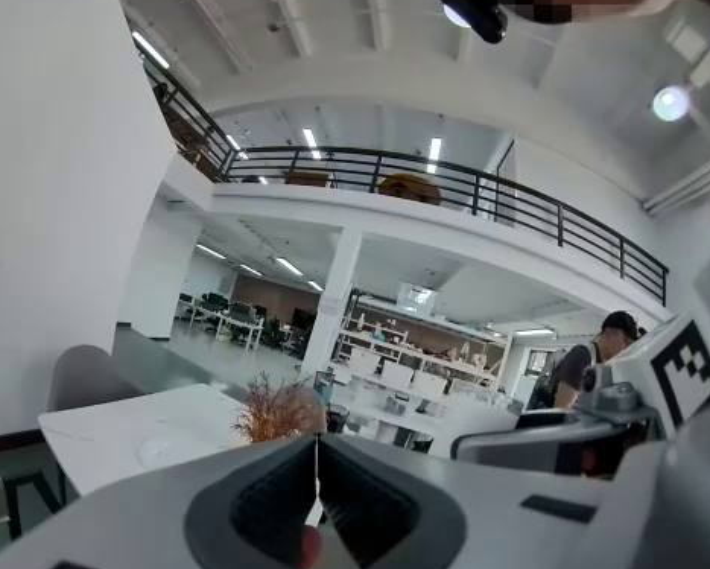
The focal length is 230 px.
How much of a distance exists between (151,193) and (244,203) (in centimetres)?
215.4

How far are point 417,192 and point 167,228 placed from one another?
174.35 inches

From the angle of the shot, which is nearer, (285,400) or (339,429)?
(285,400)

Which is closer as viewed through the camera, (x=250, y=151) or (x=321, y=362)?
(x=321, y=362)

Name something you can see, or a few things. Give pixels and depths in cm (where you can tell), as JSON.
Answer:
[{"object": "person", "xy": [583, 364]}, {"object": "dish", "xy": [158, 451], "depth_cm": 34.8}]

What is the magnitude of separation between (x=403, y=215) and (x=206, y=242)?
4448 millimetres

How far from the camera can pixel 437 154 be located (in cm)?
500.0

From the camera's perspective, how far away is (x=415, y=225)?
8.831 ft

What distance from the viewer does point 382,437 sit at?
264.9cm

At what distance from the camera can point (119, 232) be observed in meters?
0.905

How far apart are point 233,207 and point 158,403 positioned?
129.08 inches

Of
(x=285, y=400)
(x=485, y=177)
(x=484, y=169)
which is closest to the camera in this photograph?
(x=285, y=400)

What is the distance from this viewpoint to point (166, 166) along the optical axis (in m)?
1.161

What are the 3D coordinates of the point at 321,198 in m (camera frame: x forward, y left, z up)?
(2.839, 0.396, 1.091)

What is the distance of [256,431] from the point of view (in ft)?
1.450

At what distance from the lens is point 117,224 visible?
0.887 metres

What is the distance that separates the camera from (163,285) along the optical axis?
3.619 meters

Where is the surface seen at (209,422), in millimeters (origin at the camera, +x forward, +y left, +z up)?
(585, 484, -460)
